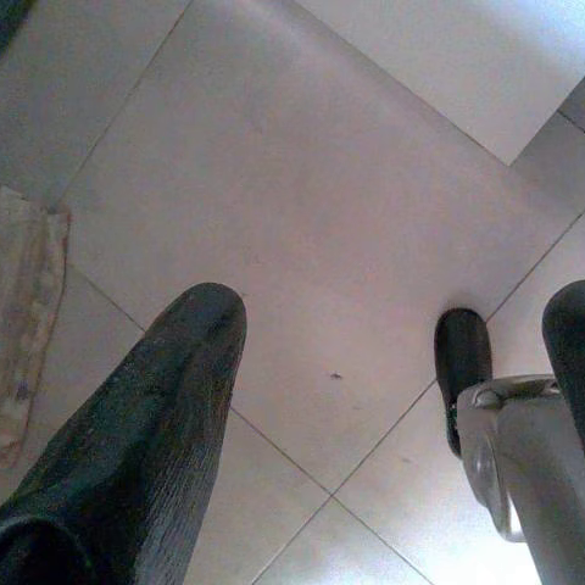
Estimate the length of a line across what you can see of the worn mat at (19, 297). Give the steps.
Physical span ≈ 38.8 cm
Edge pixels: (19, 194), (19, 452)
Span in the image = 452 − 194 = 258 px
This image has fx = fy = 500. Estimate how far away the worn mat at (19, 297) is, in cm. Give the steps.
Distance from the camera = focal length × physical span / span in the image = 500 × 38.8 / 258 = 75.2 cm
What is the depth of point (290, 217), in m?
0.649
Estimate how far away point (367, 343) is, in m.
0.645
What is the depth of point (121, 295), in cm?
69.8
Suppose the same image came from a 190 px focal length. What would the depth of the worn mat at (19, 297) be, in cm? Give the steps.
Distance from the camera = focal length × physical span / span in the image = 190 × 38.8 / 258 = 28.6 cm
